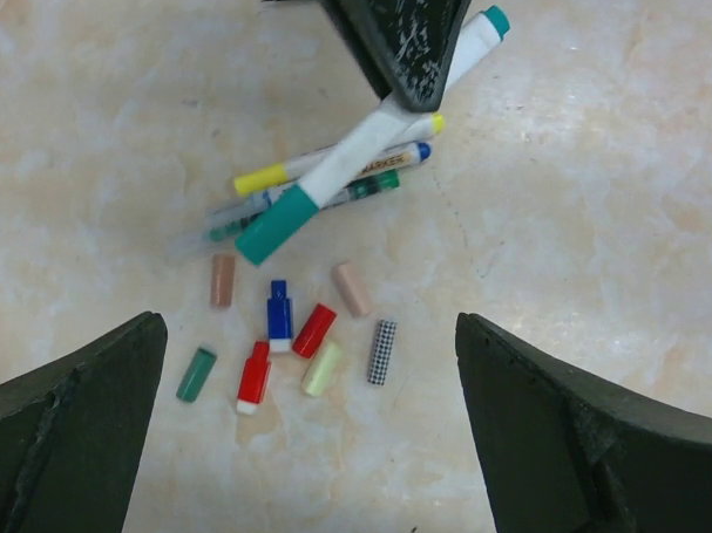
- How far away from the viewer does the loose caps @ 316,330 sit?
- 28.0 cm
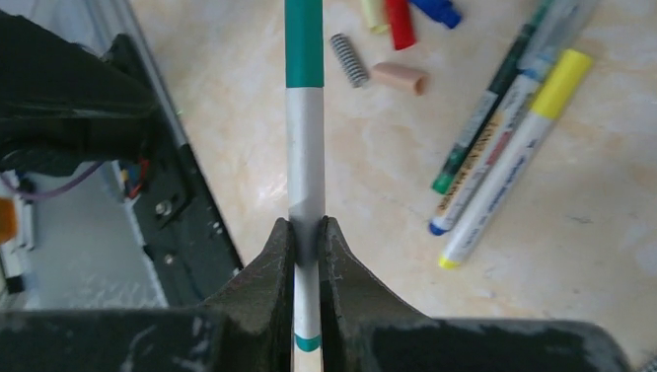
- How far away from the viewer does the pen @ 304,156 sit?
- 13.6 cm
